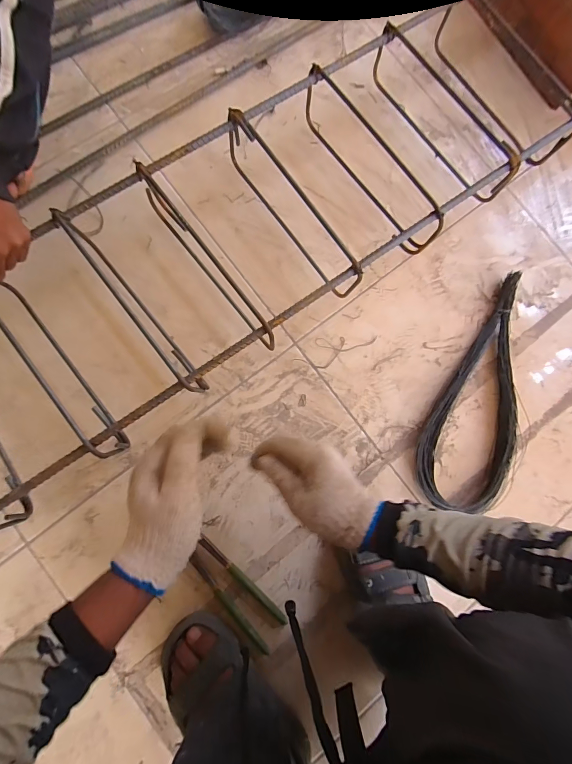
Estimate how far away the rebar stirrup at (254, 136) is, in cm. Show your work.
Edges: (226, 123), (354, 288)
Real span ≈ 31.9 cm
Span in the image = √((354 - 226)² + (288 - 123)²) = 209 px
Focal length ≈ 340 px
Distance from the camera = focal length · real span / span in the image = 340 · 31.9 / 209 = 51.9 cm
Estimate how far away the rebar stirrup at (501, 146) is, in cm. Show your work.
Edges: (377, 49), (506, 185)
Real span ≈ 30.9 cm
Span in the image = √((506 - 377)² + (185 - 49)²) = 187 px
Distance from the camera = focal length · real span / span in the image = 340 · 30.9 / 187 = 56.2 cm
